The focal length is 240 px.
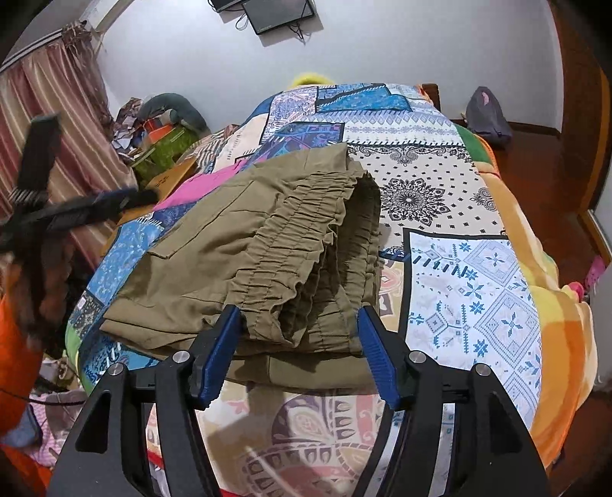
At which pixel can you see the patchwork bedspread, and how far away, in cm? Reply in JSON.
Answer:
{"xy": [477, 275], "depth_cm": 17.1}

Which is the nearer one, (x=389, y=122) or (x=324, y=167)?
(x=324, y=167)

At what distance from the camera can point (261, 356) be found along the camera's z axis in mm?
120

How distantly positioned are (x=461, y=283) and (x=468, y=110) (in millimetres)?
1642

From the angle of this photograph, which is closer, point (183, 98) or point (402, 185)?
point (402, 185)

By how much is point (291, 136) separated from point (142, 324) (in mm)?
410

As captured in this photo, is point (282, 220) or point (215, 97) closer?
point (282, 220)

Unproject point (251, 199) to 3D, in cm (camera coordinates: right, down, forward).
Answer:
(-4.1, -4.8, 20.1)

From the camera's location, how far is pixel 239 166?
524 millimetres

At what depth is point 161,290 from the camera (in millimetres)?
160

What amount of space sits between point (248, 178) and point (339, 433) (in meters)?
0.23

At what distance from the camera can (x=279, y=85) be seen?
134.6cm

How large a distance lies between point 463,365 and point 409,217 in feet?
0.58

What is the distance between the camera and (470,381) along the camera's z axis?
55 millimetres

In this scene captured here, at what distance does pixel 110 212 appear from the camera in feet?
0.46

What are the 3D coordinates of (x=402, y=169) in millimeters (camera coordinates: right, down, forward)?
(161, -130, 320)

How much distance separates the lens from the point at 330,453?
9.5cm

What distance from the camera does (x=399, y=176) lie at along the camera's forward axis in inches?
12.31
